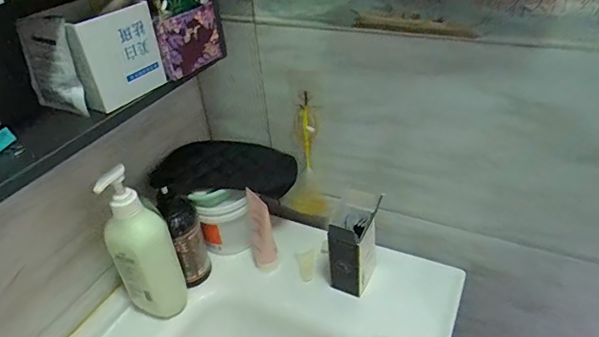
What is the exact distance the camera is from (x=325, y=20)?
1.878 ft

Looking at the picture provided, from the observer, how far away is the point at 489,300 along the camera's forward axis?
0.747 m

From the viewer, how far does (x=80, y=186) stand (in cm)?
61.2

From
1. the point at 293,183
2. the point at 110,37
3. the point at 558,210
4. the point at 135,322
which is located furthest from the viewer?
the point at 293,183

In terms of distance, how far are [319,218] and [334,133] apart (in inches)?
7.34

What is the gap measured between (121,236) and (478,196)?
0.512m

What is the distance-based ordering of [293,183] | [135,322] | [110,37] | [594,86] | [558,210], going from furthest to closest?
[293,183] > [135,322] > [558,210] > [594,86] > [110,37]

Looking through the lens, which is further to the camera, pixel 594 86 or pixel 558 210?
pixel 558 210

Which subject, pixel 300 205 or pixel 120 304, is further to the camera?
pixel 300 205

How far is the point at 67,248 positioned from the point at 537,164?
25.48 inches

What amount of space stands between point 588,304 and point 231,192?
572 millimetres

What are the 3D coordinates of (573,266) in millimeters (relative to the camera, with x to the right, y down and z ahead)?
(398, 143, 621)

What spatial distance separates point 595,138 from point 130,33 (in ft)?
1.820

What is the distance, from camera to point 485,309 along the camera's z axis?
0.763 metres

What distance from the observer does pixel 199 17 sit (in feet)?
1.724

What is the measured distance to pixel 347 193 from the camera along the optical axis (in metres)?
0.658

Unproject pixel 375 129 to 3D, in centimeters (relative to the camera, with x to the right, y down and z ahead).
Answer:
(11.4, -5.9, 64.6)

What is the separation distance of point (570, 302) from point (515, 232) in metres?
0.143

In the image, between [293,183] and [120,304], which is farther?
[293,183]

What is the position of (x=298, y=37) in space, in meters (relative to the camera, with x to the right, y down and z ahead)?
(-0.001, -0.186, 0.607)

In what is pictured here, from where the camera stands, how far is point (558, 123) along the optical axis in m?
0.524

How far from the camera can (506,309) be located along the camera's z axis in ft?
2.422

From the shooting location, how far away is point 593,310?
2.145ft
